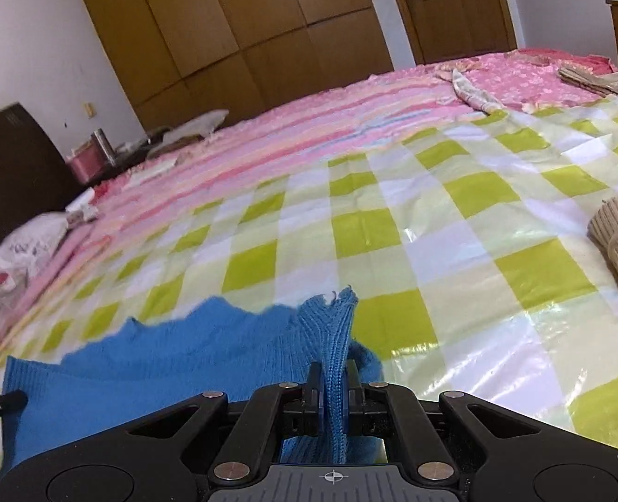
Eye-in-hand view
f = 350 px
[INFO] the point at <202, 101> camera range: 2020 millimeters
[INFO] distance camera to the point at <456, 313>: 194 millimeters
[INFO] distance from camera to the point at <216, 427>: 75 millimeters
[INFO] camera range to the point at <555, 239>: 203 millimeters
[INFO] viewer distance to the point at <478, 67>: 766 millimeters
